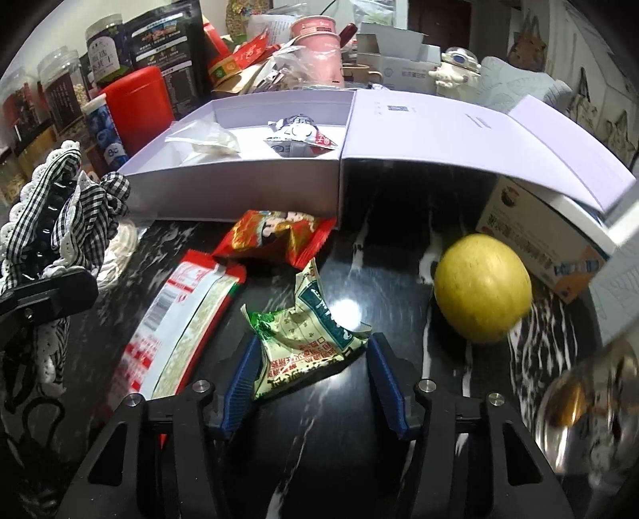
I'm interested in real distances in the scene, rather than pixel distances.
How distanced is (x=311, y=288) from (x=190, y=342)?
0.251 ft

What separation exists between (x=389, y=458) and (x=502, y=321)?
8.5 cm

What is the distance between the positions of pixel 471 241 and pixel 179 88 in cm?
43.0

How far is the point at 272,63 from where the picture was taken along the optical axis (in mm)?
288

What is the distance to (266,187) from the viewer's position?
15.8 centimetres

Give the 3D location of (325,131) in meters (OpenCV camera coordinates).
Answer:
(0.015, -0.189, 0.290)

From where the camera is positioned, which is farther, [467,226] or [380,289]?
[467,226]

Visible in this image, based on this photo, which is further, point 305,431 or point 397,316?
point 397,316

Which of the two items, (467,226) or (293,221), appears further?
(467,226)

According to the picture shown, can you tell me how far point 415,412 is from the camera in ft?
0.211

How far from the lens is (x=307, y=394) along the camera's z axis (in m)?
0.115

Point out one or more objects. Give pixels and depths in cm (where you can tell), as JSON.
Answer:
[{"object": "box", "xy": [239, 187], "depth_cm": 16.2}, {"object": "red-white packet", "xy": [179, 315], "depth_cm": 13.4}, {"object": "carton", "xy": [547, 236]}, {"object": "yellow fruit", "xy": [483, 288], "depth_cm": 9.3}, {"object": "red snack packet", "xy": [276, 236], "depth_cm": 14.0}, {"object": "crumpled green snack packet", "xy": [307, 331], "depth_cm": 11.3}]

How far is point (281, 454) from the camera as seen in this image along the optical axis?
0.096 m

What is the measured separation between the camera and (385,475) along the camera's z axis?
8.6cm

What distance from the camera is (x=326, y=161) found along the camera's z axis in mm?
136

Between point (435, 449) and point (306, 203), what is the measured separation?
154mm

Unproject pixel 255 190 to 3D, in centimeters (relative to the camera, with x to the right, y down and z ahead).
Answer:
(-4.1, -5.7, 16.2)

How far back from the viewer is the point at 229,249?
145mm
